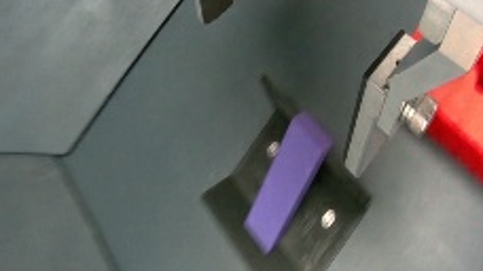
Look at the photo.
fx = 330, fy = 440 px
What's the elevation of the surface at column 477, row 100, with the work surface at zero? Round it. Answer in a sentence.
Its height is 5 centimetres.

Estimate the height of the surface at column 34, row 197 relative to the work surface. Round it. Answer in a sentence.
Its height is 3 centimetres.

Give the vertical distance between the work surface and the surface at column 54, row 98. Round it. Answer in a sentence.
Its height is 4 centimetres.

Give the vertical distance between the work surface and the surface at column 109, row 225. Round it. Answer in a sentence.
Its height is 0 centimetres.

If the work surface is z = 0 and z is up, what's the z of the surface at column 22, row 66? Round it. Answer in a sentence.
Its height is 6 centimetres.

